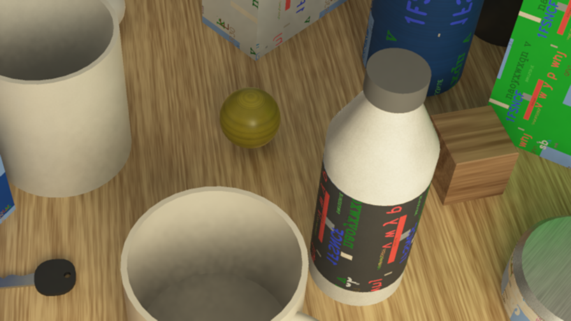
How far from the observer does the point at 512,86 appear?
56.5 centimetres

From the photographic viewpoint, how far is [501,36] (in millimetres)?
655

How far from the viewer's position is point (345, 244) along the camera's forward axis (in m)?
0.470

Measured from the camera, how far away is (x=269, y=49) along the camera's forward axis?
0.641 m

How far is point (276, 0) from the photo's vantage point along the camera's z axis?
611mm

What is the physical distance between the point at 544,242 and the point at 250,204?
174 mm

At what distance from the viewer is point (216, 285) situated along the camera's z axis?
0.511 meters

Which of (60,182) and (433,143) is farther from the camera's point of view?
(60,182)

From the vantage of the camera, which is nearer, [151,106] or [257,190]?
[257,190]

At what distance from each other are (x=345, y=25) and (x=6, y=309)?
32.3 cm

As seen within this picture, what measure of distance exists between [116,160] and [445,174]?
205 mm

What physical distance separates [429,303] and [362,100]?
155mm

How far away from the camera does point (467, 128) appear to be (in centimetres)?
55.1

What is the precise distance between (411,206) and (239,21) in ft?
0.770

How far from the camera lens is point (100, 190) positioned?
0.554m

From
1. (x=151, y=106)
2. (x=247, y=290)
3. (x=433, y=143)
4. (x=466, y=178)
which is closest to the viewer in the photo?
(x=433, y=143)

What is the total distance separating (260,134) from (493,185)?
0.151 meters

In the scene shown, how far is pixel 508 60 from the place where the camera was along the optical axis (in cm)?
55.2

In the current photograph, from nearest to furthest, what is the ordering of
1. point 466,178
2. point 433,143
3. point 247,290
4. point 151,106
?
point 433,143 → point 247,290 → point 466,178 → point 151,106

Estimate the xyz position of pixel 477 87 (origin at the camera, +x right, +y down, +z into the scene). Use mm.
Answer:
(138, -52, 634)

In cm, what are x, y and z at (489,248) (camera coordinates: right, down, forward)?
(12.6, 5.4, 54.4)

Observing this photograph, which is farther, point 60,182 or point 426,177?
point 60,182

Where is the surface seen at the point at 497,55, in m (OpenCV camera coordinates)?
(0.157, -0.078, 0.658)
